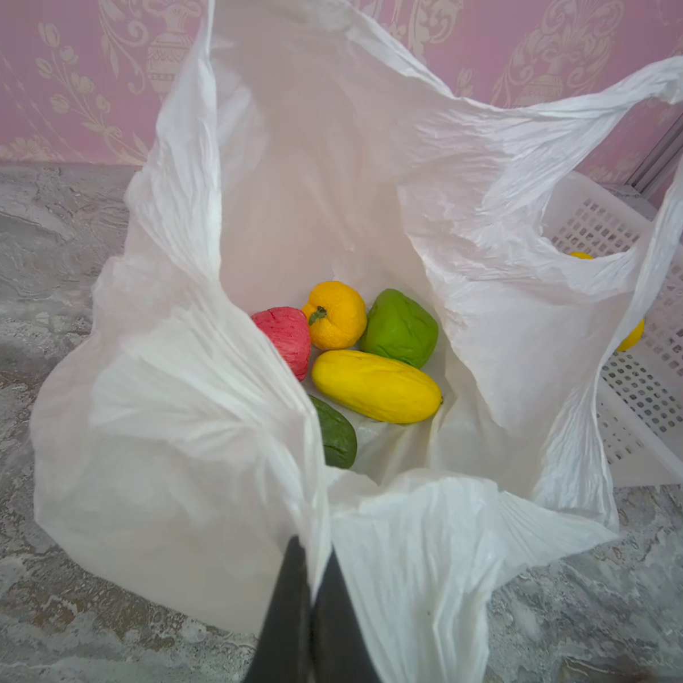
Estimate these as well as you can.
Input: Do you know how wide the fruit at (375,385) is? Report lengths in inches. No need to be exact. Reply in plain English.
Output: 2 inches wide.
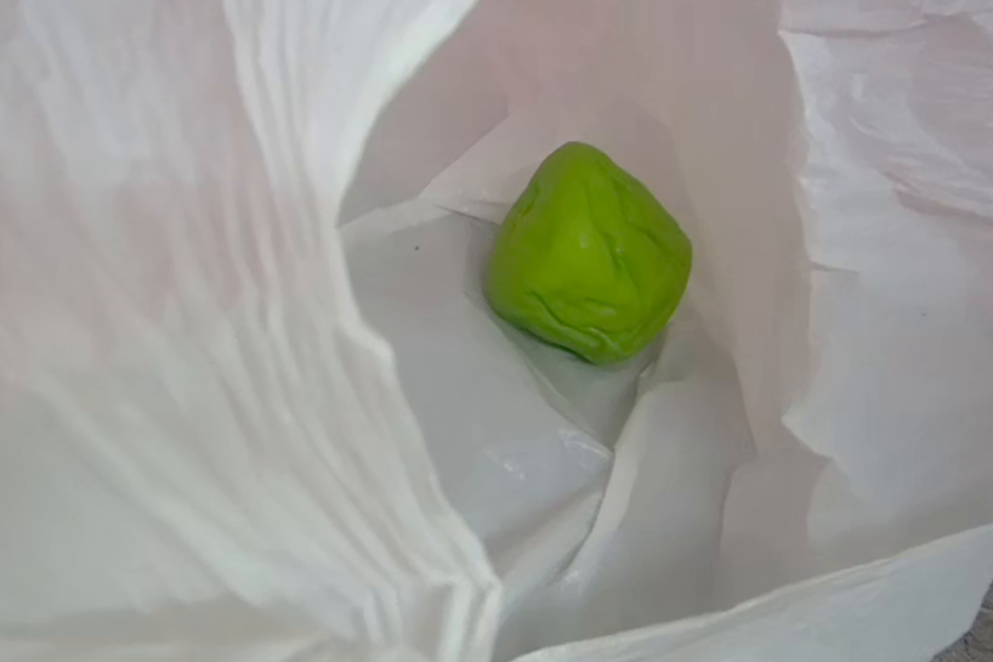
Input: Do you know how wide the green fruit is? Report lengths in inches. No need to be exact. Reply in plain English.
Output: 3 inches wide.
